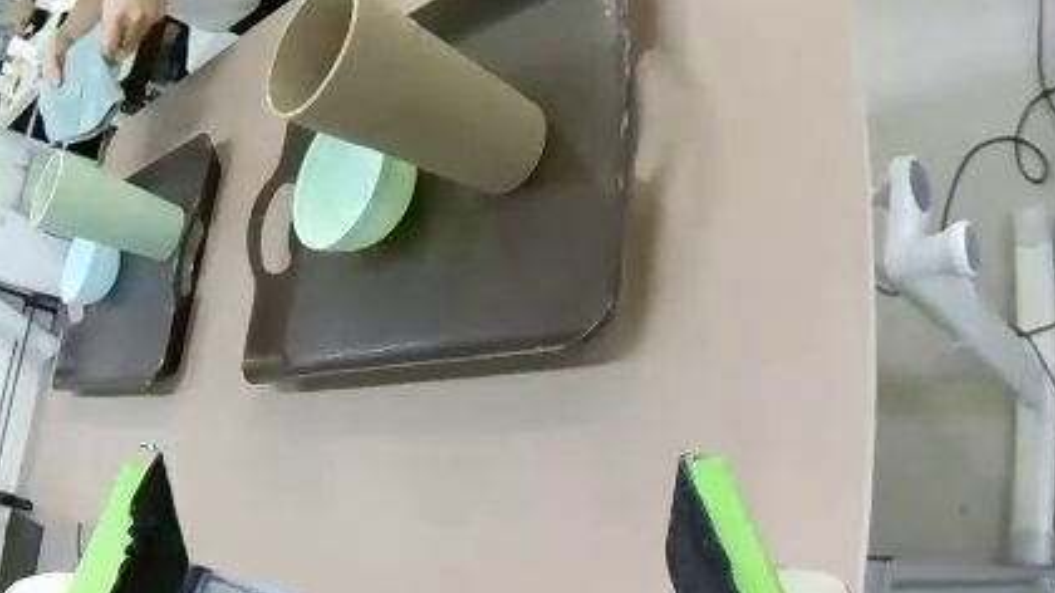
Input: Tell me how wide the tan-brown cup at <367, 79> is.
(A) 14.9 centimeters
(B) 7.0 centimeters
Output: B
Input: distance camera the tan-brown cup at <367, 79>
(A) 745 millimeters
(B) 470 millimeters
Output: B
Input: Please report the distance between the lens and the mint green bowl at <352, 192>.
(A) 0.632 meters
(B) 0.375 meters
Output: A
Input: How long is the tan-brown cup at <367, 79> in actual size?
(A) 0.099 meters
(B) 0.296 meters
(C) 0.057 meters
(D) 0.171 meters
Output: D
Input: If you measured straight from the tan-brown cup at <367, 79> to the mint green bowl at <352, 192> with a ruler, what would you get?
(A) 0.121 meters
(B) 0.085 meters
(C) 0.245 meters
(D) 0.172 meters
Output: D
